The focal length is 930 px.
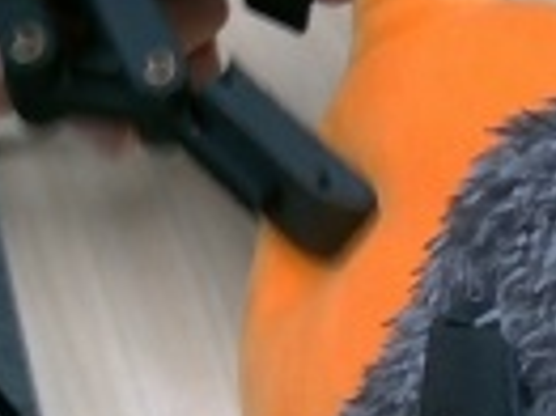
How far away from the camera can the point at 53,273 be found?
0.316m

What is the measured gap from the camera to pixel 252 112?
0.569ft

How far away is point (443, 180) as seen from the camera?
0.158 meters

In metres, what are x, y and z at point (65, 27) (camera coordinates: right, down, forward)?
(-0.040, -0.035, 0.200)

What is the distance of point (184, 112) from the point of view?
7.12 inches

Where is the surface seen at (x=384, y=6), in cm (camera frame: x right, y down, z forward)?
(2.3, -4.2, 19.9)

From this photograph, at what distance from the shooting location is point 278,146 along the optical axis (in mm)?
170

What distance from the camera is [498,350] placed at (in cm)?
8.8

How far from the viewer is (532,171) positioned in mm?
112

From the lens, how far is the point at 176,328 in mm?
283

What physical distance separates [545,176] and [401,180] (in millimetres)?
56

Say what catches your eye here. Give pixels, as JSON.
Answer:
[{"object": "orange plush", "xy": [422, 74]}]
